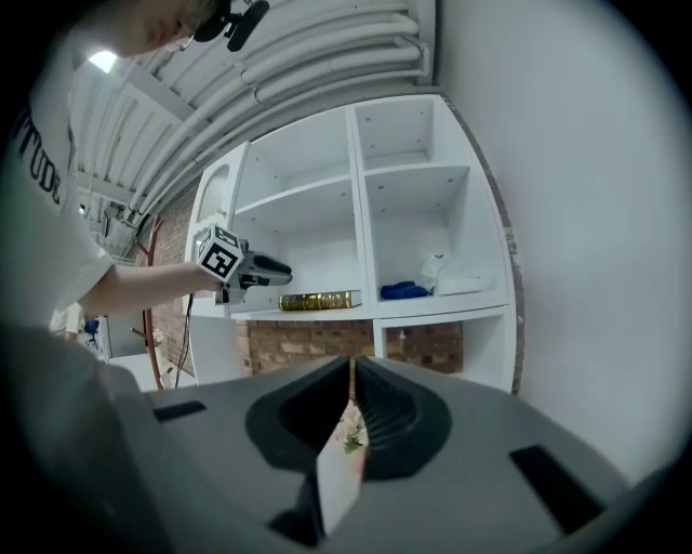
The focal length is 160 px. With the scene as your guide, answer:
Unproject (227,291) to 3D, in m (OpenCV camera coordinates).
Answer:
(-0.254, 0.034, 0.292)

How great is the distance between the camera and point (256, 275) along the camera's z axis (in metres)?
0.304

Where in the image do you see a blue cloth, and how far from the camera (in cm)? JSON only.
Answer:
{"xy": [407, 290], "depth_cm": 35.4}

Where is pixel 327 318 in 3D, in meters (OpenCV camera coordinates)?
(-0.049, 0.093, 0.340)

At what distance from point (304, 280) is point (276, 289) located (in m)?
0.128

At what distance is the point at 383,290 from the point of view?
453mm

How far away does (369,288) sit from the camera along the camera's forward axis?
1.031ft

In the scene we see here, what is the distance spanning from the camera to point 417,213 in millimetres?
530

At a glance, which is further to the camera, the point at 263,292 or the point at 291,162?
the point at 291,162

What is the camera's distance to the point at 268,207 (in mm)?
432

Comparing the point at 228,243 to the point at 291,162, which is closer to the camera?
the point at 228,243

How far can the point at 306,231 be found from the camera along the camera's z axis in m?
0.634

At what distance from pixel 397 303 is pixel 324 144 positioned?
642 mm

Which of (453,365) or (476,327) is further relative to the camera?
(453,365)

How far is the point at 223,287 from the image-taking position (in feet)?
0.948

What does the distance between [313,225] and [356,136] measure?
1.099 ft

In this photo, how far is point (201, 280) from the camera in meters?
0.262

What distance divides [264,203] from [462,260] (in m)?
0.594

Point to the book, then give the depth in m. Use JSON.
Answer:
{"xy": [316, 300], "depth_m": 0.426}
